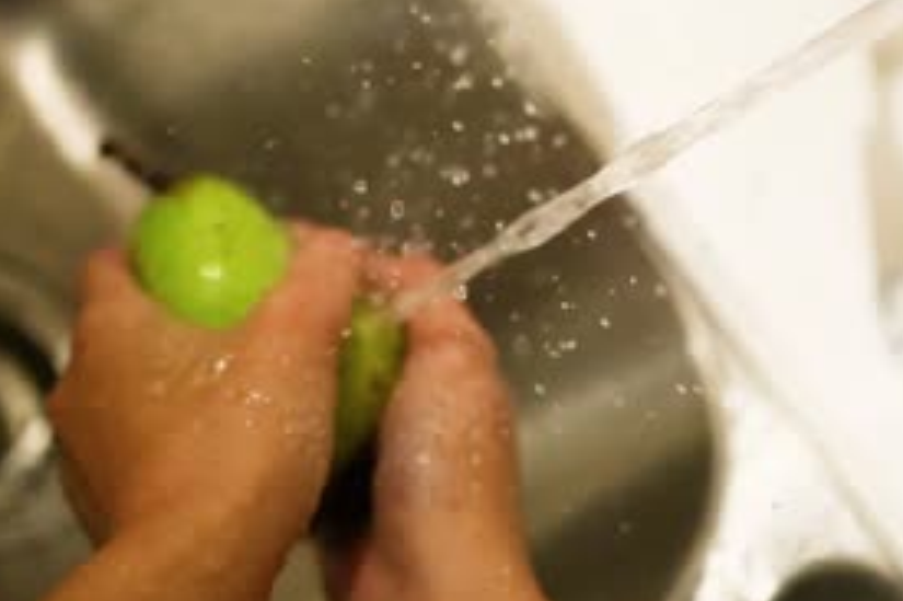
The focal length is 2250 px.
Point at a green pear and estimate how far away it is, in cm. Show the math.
Location: (238, 270)
Opposite edges: (149, 201), (385, 399)
Size in pixels = √((385 − 149)² + (399 − 201)²) = 308 px
Real size ≈ 9.3 cm
Depth = focal length × real size ÷ size in pixels = 2250 × 9.3 ÷ 308 = 67.9 cm
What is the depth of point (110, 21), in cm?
80.0
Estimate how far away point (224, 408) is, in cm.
67.0
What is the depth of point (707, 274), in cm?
69.5
